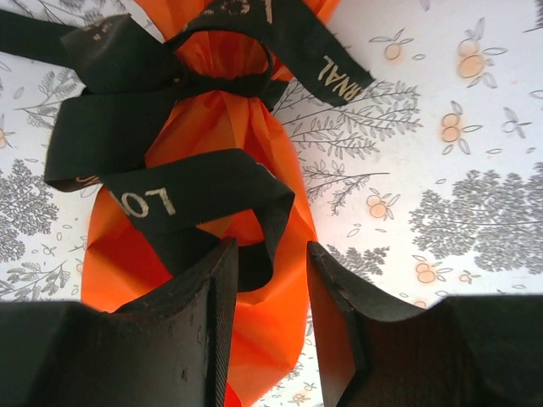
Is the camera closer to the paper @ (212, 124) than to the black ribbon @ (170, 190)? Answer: no
